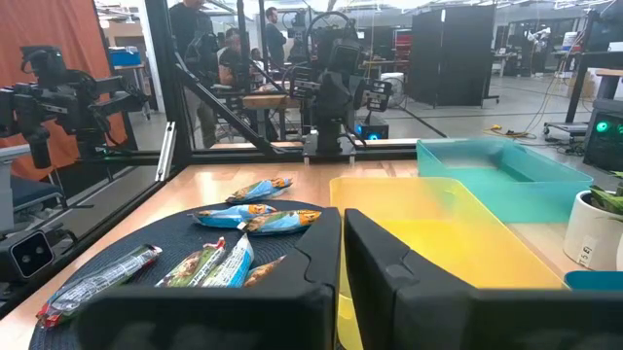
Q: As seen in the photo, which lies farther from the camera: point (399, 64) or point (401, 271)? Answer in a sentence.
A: Depth comparison of point (399, 64) and point (401, 271): the farther is point (399, 64).
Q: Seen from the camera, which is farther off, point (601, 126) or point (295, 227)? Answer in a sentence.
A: In terms of distance to the camera, between point (601, 126) and point (295, 227) the larger belongs to point (601, 126).
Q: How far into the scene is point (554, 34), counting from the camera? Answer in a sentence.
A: The camera is separated from point (554, 34) by 4.66 m.
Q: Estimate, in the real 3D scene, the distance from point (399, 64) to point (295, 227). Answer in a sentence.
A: The distance from point (399, 64) to point (295, 227) is 5.51 m.
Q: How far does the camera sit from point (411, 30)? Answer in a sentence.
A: From the lens, point (411, 30) is about 5.20 m away.
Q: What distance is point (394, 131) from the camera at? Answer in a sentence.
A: In this image, the depth of point (394, 131) is roughly 4.35 m.
